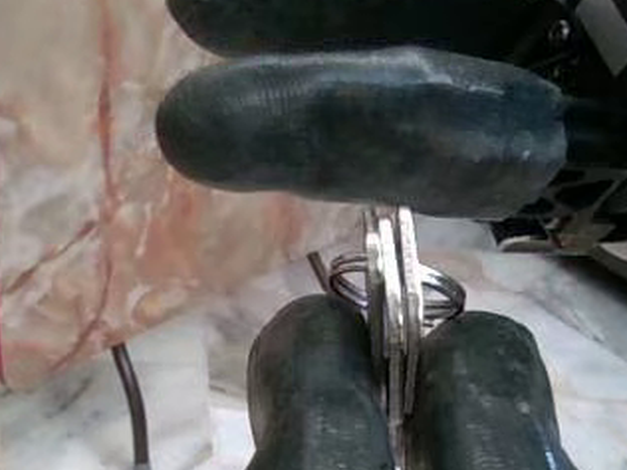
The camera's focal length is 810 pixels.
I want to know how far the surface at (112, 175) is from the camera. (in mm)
approx. 889 mm
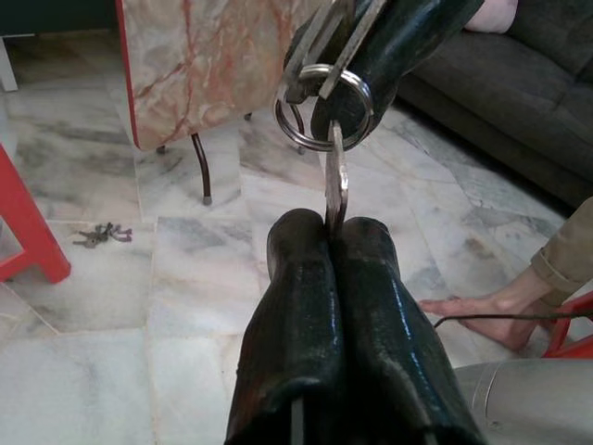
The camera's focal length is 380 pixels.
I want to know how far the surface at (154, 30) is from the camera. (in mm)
approx. 706 mm
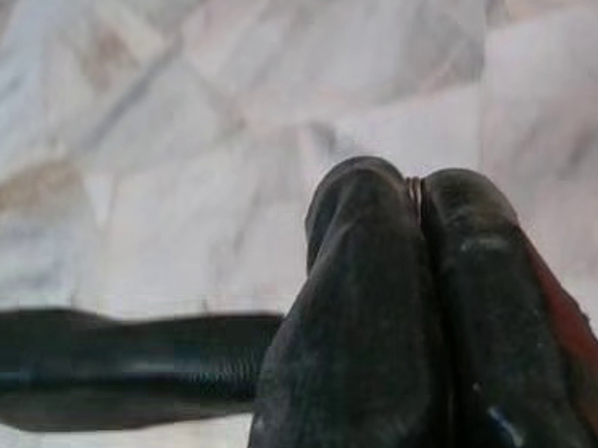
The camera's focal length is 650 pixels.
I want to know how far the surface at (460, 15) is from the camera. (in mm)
approx. 1187 mm
